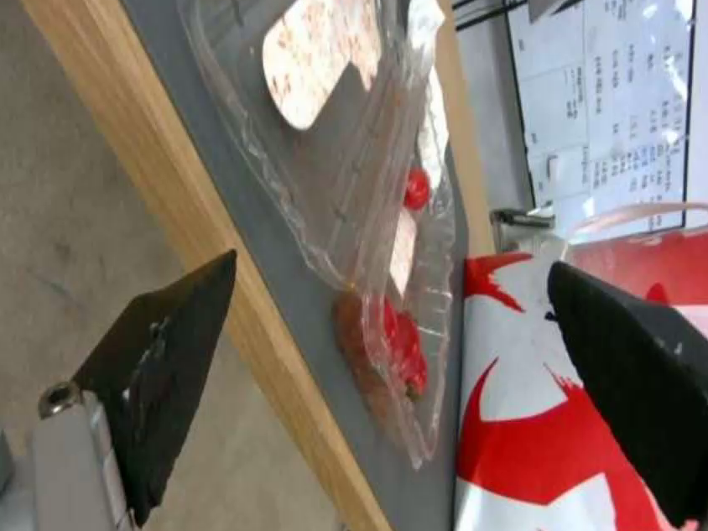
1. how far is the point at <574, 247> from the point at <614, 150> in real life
3.002m
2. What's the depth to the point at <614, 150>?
2.847m
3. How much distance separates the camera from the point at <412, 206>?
0.291m
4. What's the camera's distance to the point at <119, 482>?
0.071m
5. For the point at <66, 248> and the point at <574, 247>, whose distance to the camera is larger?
The point at <66, 248>
